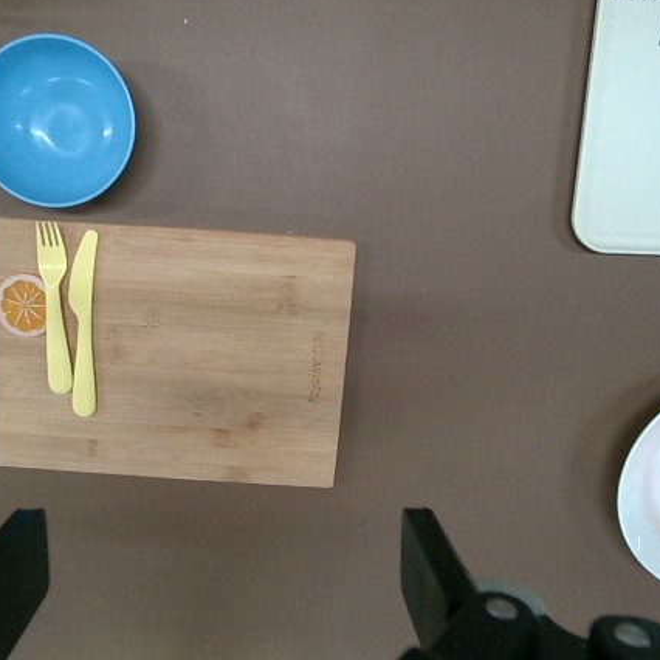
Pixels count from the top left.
does the gripper's pointing line pass within 5 cm of the cutting board at <222, 326>
Answer yes or no. Answer: yes
how far forward must the claw go to be level with the cutting board at <222, 326>
A rough figure will do. Answer: approximately 38 cm
